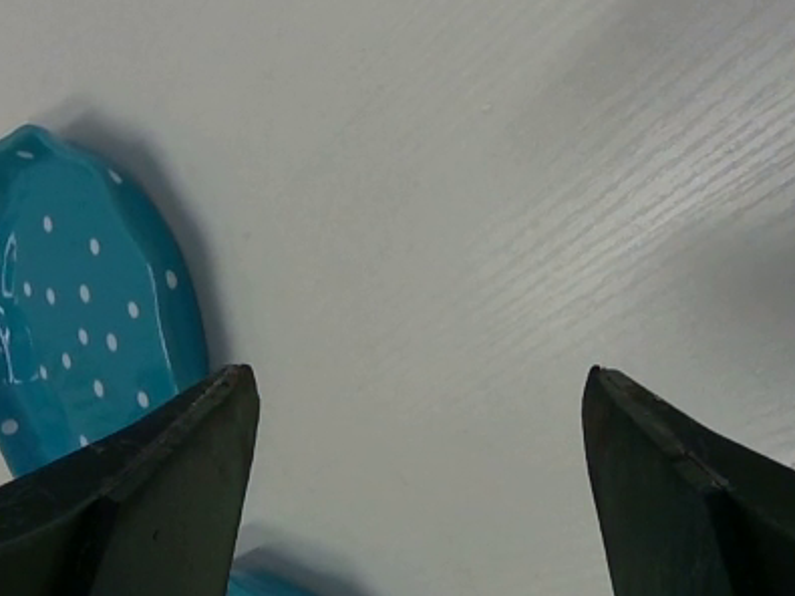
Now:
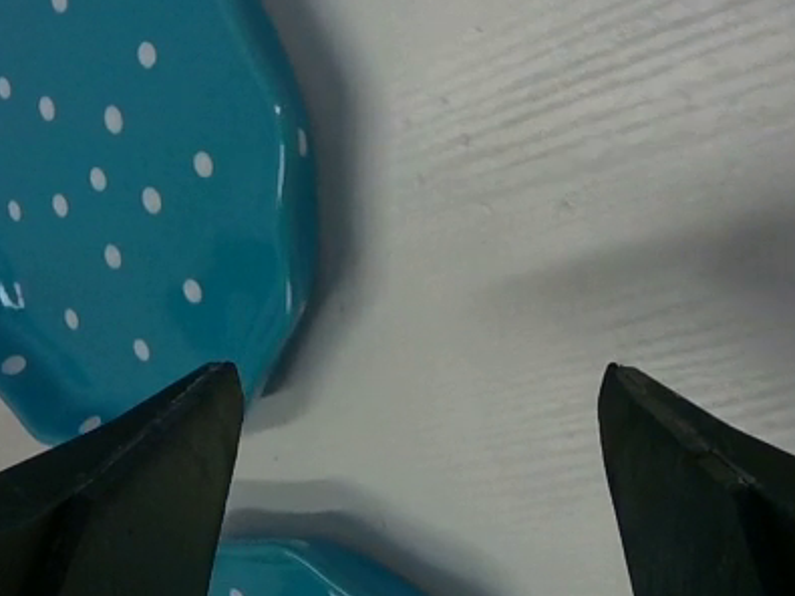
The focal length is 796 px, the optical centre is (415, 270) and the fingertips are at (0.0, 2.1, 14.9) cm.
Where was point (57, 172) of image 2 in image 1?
[62, 337]
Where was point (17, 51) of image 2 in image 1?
[30, 262]
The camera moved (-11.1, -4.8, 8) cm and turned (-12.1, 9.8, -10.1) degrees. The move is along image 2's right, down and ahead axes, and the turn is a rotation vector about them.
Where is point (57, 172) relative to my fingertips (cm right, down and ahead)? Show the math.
In image 1: (62, 337)
Lens distortion: small
With the camera's turn undone = (62, 337) rotated by (12.1, -9.8, 10.1) degrees = (-114, 83)
Parallax in x = -114 - 57 = -171 px
Pixels from centre = -114 - 415 = -529 px
Depth = (focal length * move right - pixels from centre * move ahead) / parallax = (796 * (-11.1) - (-529) * 8) / (-171) = (-8835.6 - (-4232)) / (-171) = -4603.6 / (-171) = 26.9 cm
Right of the camera = (x - centre x) * depth / focal length = (57 - 415) * 26.9 / 796 = -12.1 cm
Down from the camera = (y - centre y) * depth / focal length = (172 - 270) * 26.9 / 796 = -3.3 cm
From the fingertips = (right, down, depth) - fingertips = (-12.1, -3.3, 26.9) - (0.0, 2.1, 14.9) = (-12.1, -5.4, 12.0) cm
Would the fingertips close on that exact spot? no
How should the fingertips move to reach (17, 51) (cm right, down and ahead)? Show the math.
In image 1: (30, 262)
Lens distortion: small
With the camera's turn undone = (30, 262) rotated by (12.1, -9.8, 10.1) degrees = (-149, -11)
Parallax in x = -149 - 17 = -166 px
Pixels from centre = -149 - 415 = -564 px
Depth = (focal length * move right - pixels from centre * move ahead) / parallax = (796 * (-11.1) - (-564) * 8) / (-166) = (-8835.6 - (-4512)) / (-166) = -4323.6 / (-166) = 26.0 cm
Right of the camera ~ -13.1 cm
Down from the camera ~ -7.3 cm
From the fingertips = (right, down, depth) - fingertips = (-13.1, -7.3, 26.0) - (0.0, 2.1, 14.9) = (-13.1, -9.4, 11.1) cm
Would the fingertips close on that exact spot? no
